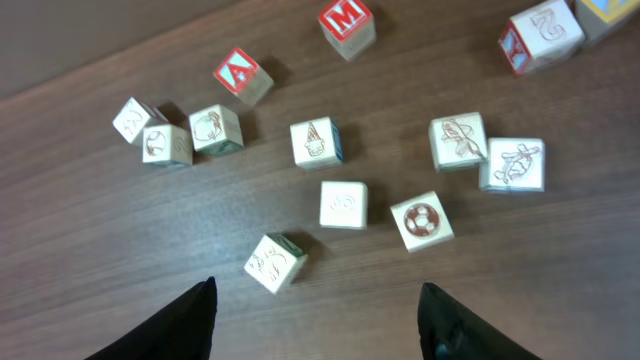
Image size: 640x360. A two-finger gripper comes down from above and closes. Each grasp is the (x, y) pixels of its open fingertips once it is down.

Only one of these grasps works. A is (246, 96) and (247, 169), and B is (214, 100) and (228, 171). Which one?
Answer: B

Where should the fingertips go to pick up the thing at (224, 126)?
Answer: [[206, 96], [240, 175]]

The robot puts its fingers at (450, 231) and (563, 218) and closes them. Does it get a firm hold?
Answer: No

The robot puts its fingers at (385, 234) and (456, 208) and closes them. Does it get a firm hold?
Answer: Yes

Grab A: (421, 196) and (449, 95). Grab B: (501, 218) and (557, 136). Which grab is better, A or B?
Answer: B

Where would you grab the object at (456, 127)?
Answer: [[459, 197], [497, 120]]

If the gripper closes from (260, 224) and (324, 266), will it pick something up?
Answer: Yes

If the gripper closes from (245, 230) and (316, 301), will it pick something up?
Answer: Yes

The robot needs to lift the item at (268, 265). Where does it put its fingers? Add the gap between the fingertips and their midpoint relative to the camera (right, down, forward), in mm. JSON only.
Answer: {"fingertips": [[257, 240], [309, 280]], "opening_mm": 53, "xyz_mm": [-27, 63, 253]}

